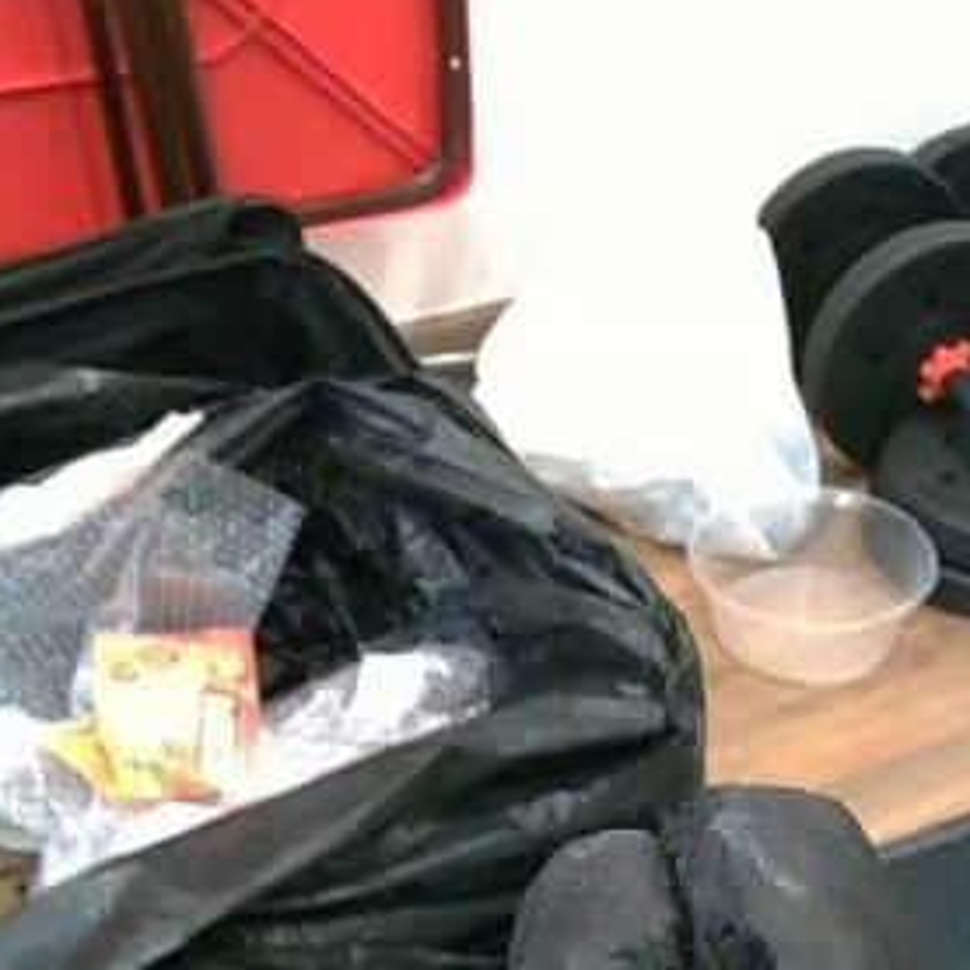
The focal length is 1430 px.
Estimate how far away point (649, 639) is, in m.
0.610
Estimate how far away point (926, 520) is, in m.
0.995
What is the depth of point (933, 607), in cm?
100.8
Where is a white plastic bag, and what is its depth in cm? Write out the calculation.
Location: (639, 390)
Opposite edges: (605, 237), (673, 541)
Size in pixels = √((673 − 605)² + (541 − 237)²) = 312 px
Actual size ≈ 22.4 cm
Distance = focal length × actual size ÷ size in pixels = 1430 × 22.4 ÷ 312 = 102.7 cm
